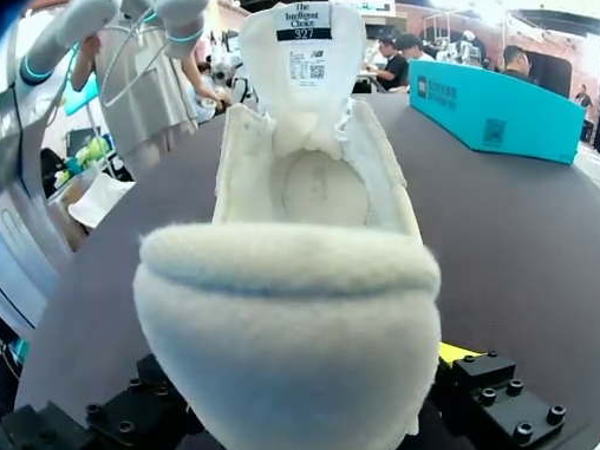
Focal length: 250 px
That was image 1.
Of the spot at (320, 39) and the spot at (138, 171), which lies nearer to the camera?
spot at (320, 39)
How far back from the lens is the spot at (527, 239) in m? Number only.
0.160
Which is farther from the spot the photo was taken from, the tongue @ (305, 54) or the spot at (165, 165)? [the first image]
spot at (165, 165)
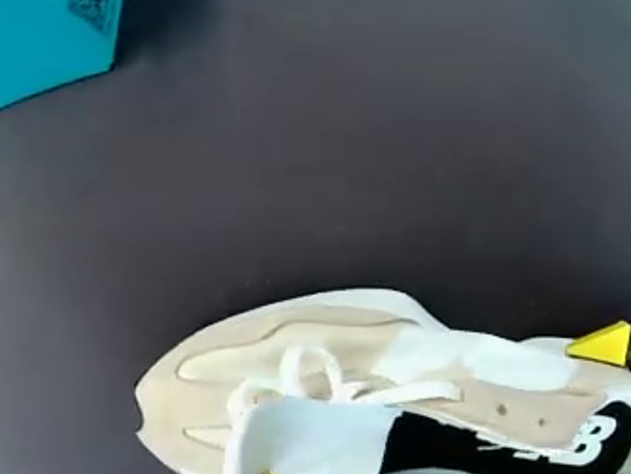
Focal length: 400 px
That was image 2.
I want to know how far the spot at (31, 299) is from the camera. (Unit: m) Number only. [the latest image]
0.231
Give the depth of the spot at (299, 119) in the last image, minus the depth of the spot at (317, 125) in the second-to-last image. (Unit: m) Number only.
0.073
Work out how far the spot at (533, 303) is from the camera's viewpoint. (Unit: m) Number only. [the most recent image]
0.202
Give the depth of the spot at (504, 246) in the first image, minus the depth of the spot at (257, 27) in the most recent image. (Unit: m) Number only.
-0.066
